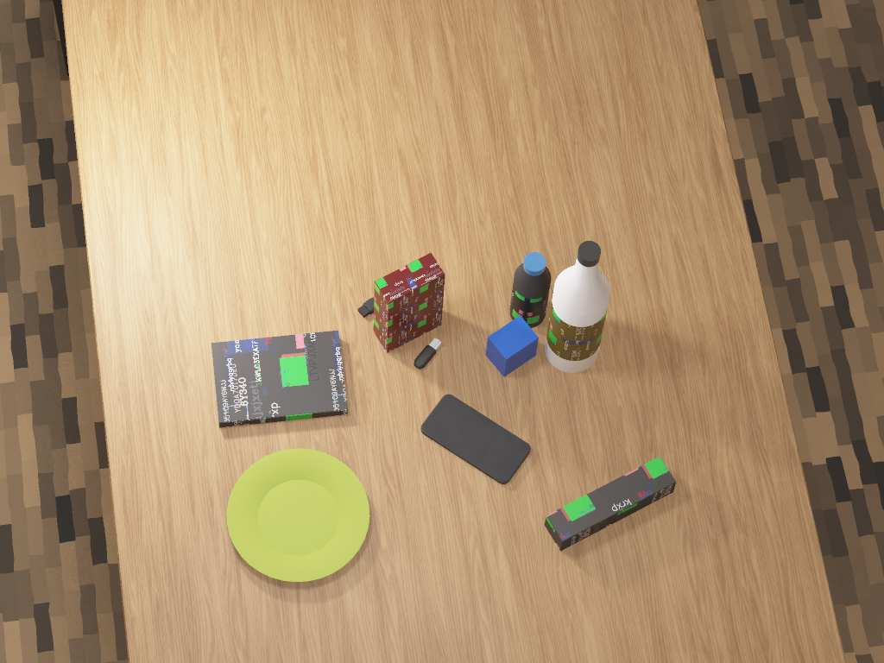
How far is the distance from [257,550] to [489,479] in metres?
0.334

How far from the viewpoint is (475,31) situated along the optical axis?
3809 millimetres

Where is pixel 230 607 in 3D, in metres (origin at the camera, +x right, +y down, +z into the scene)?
(-0.282, 0.369, 3.412)

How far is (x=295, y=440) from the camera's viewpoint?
3.518 metres

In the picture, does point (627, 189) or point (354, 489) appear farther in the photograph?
point (627, 189)

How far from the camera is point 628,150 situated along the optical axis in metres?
3.730

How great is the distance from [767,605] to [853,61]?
69.32 inches

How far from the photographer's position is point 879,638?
14.497ft

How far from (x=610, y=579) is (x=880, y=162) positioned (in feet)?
5.372

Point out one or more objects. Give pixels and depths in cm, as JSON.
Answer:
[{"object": "plug", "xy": [367, 307], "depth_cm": 359.6}, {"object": "plate", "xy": [298, 514], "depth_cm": 346.7}]

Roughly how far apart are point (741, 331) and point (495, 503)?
1.448 ft

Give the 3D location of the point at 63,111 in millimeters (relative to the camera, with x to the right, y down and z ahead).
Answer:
(-714, -414, 4812)

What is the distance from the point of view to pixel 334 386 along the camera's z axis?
3537mm

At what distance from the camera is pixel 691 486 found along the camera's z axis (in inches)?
138.10

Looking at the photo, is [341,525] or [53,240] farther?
[53,240]

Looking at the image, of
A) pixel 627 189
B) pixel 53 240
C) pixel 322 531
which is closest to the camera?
pixel 322 531

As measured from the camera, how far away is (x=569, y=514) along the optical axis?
344.4cm

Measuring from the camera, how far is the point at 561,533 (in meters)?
3.432
